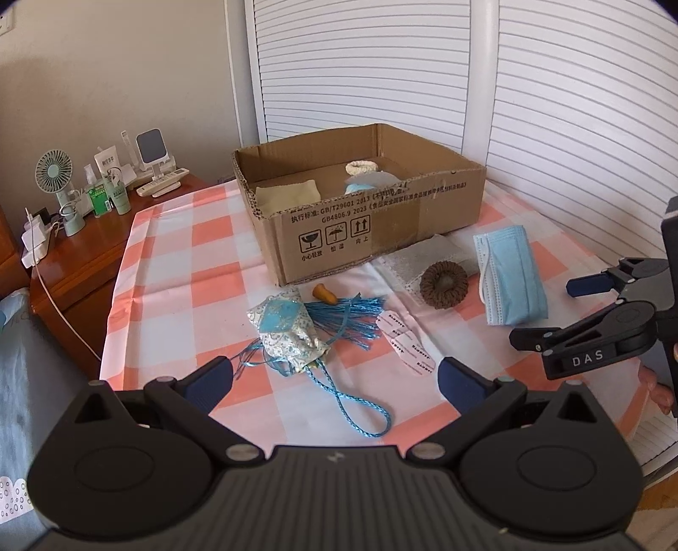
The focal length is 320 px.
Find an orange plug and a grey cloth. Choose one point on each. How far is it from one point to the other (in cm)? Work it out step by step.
Orange plug: pixel (324, 293), depth ≈ 27.7 cm
Grey cloth: pixel (441, 254), depth ≈ 29.7 cm
Gap across the image ≈ 11.9 cm
Depth gap = 29.7 - 27.7 = 2.0 cm
Straight-line distance = sqrt(gap across the image^2 + depth gap^2) = sqrt(11.9^2 + 2.0^2) = 12.1 cm
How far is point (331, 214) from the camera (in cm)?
26.5
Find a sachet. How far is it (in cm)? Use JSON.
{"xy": [288, 331], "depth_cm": 23.1}
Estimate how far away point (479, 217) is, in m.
0.37
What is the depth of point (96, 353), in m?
0.52
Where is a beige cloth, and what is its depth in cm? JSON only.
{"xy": [288, 195], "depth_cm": 39.3}
